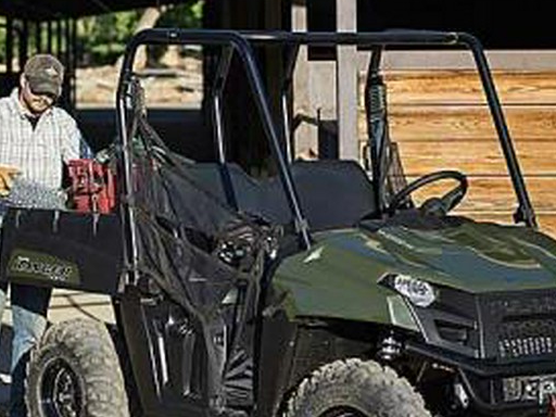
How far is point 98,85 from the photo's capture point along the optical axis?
58.4 meters

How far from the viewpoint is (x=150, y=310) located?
25.4ft

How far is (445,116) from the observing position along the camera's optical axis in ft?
32.4

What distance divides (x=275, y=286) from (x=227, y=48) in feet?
3.16

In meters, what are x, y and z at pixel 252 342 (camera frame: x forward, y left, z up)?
(7.39, 0.10, -0.51)

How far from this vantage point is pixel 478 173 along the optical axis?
32.4ft

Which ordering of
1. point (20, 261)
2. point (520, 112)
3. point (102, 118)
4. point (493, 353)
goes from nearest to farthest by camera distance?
1. point (493, 353)
2. point (20, 261)
3. point (520, 112)
4. point (102, 118)

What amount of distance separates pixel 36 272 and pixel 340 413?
1.75 metres

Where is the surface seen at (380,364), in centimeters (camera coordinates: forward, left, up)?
(700, -37, -56)

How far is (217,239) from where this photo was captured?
7512mm

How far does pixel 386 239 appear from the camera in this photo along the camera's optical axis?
7200 millimetres

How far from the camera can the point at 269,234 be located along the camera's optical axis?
735 cm

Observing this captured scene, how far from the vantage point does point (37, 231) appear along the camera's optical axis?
26.6 ft

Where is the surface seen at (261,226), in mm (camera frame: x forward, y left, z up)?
(7425, 64, -68)

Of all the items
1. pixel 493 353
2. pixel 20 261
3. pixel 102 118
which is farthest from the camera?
pixel 102 118

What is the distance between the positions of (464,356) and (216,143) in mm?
1568

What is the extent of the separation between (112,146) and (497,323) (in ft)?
6.36

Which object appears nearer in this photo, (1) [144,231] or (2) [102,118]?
(1) [144,231]

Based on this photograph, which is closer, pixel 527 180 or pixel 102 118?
pixel 527 180

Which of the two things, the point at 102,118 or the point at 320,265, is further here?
the point at 102,118

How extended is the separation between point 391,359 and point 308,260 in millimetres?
466

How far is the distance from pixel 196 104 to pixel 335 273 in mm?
45622

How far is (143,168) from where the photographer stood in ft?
25.5
